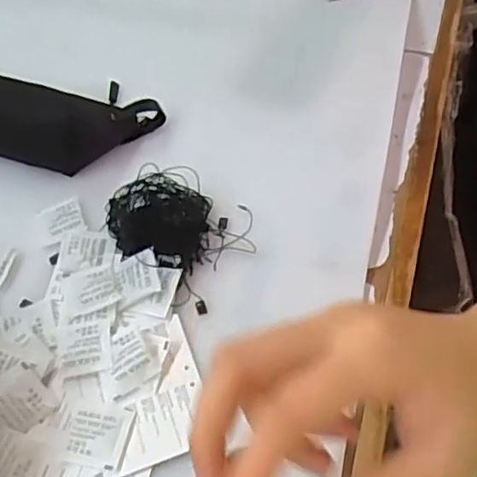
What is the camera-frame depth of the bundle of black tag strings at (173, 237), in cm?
47.3
